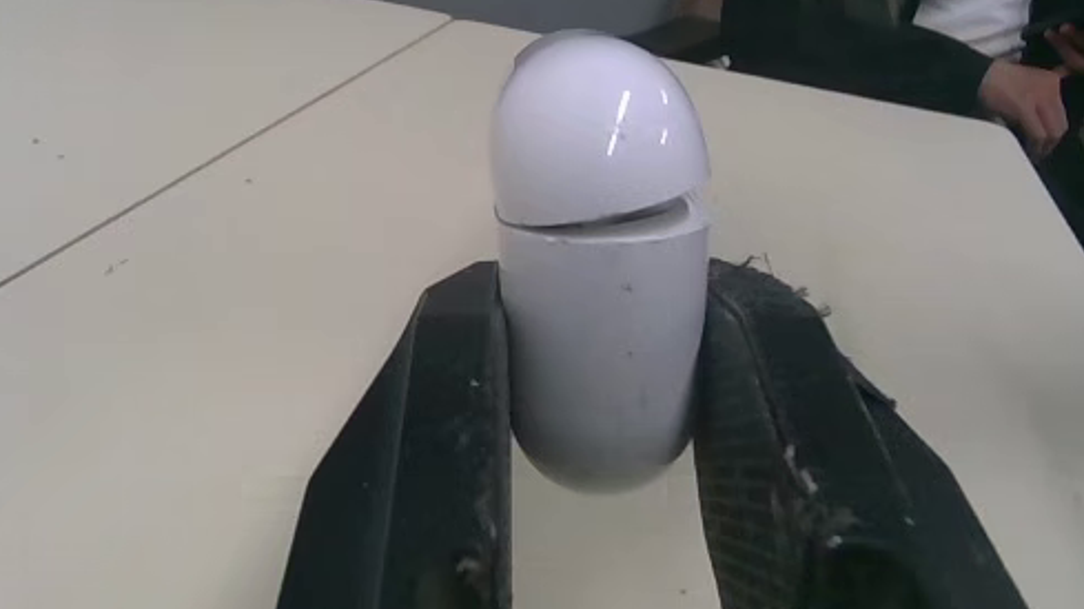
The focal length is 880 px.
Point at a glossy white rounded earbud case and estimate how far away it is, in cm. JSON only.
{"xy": [597, 133], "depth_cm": 7.5}
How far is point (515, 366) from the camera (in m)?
0.08
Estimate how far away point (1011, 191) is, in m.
0.45
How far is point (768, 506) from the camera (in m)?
0.07
